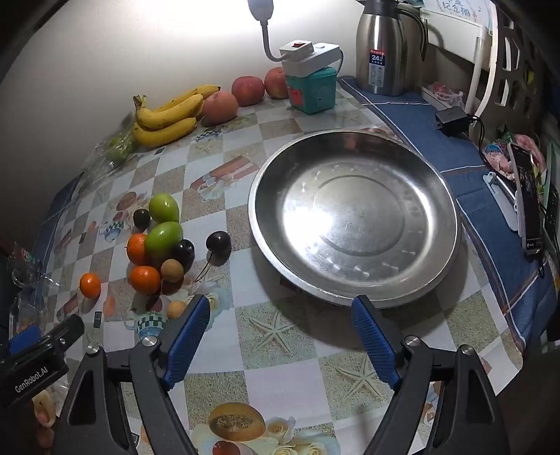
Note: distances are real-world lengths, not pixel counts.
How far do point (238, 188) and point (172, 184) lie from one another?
0.12 meters

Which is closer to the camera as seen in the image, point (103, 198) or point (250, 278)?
point (250, 278)

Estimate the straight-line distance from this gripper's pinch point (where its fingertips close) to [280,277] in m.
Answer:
0.08

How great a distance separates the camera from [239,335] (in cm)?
18.6

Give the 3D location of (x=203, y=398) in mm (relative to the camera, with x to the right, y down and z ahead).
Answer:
(-72, 150, 156)

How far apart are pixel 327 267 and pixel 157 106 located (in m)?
0.57

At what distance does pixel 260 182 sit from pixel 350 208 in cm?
10.8

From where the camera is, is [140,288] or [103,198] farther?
[103,198]

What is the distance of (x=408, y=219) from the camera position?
8.57 inches

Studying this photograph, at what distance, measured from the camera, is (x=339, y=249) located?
0.21 meters

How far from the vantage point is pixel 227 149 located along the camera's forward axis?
32.7 cm

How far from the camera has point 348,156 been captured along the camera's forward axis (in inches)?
10.73

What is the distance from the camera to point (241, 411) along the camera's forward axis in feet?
0.48

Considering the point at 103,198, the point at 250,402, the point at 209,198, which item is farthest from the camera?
the point at 103,198

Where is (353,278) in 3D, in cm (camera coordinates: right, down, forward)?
(7.3, 3.7, 19.8)

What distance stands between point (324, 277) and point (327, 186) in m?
0.12

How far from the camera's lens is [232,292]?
209mm

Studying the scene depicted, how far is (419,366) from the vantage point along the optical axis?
0.05m

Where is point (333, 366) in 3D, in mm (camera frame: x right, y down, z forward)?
(47, 110, 159)

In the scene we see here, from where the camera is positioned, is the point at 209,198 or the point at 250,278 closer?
the point at 250,278

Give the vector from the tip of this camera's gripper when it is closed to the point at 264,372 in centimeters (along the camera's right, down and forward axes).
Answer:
(-1.4, 8.1, 3.6)

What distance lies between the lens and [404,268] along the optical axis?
0.629 feet

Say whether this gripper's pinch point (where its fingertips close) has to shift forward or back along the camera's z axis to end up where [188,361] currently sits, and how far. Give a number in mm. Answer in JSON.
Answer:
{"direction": "back", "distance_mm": 53}

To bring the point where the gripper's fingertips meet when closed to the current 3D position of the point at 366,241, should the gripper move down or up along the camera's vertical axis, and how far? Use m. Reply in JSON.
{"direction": "up", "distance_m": 0.036}

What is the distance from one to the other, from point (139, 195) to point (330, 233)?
0.33 m

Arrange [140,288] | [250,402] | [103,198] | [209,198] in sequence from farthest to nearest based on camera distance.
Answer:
[103,198] → [209,198] → [140,288] → [250,402]

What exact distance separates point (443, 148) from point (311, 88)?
0.844 feet
